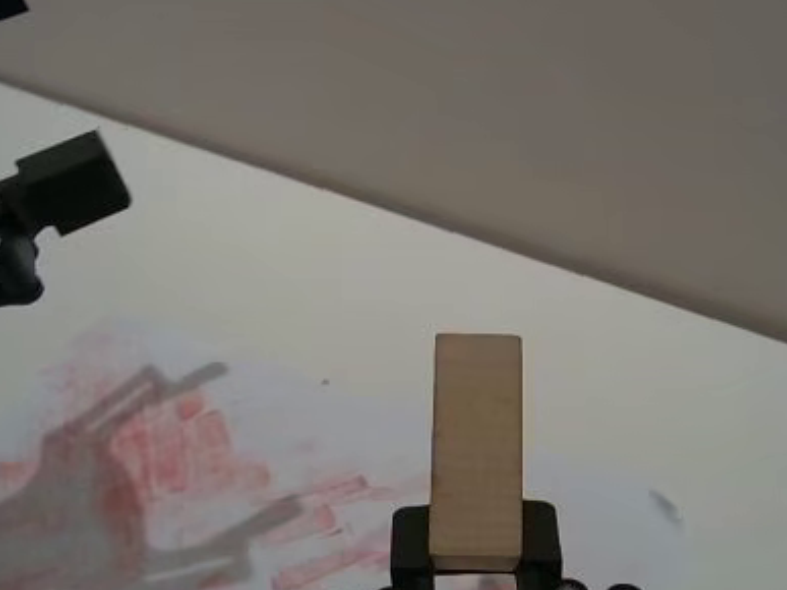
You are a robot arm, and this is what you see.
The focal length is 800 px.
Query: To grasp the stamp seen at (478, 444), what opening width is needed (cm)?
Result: 1.8
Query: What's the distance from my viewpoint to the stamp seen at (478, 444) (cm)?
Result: 16.2
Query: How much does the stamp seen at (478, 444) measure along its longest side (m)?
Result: 0.048
